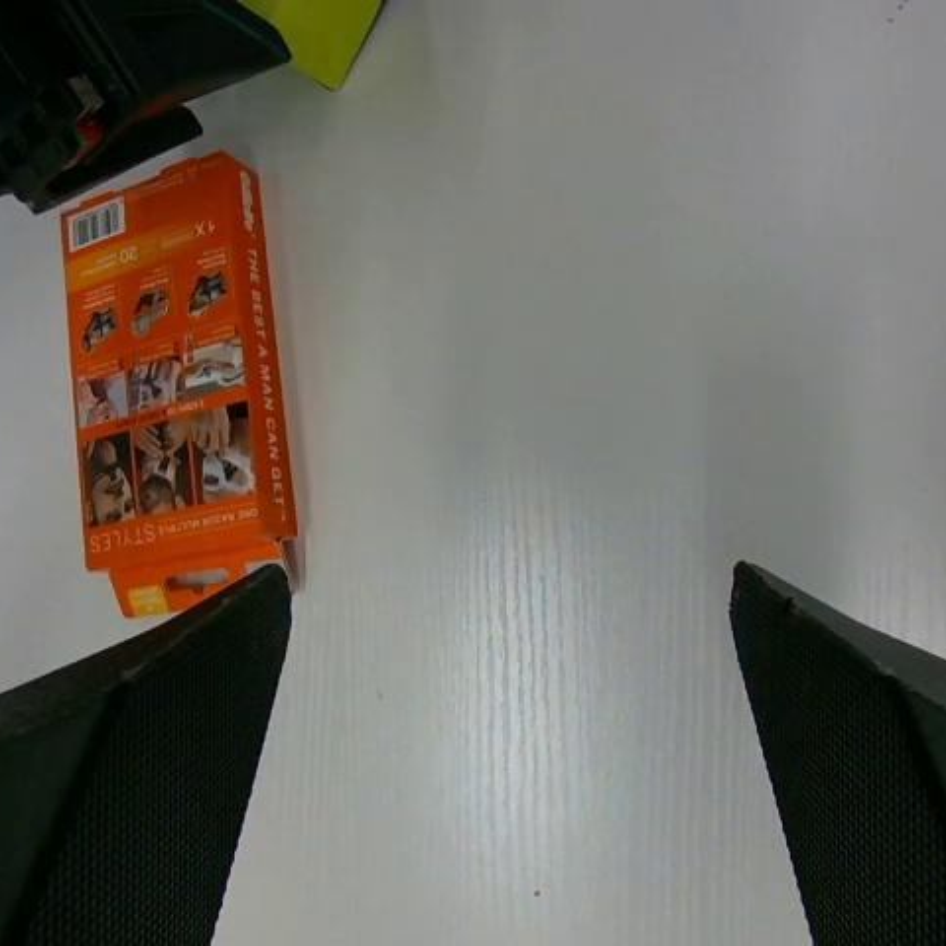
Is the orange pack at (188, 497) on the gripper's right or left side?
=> left
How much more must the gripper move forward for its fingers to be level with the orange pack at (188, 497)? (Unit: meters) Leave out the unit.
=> 0.126
